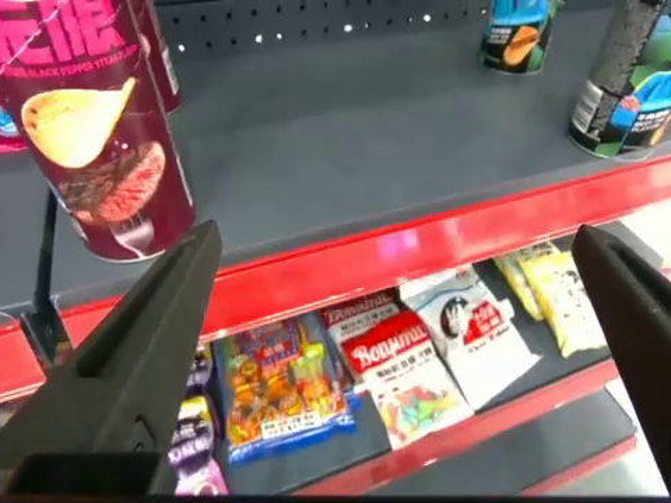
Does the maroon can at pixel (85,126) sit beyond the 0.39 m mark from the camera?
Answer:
No
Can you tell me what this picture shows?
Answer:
A dark gripper reaches toward store-style shelves with red edges, holding canisters of chips on top and colorful bags of candy and snacks below.
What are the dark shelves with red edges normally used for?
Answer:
Displaying and storing goods
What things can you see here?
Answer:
Chip canisters, candy bags, snack packets, red-edged shelves, gripper fingers
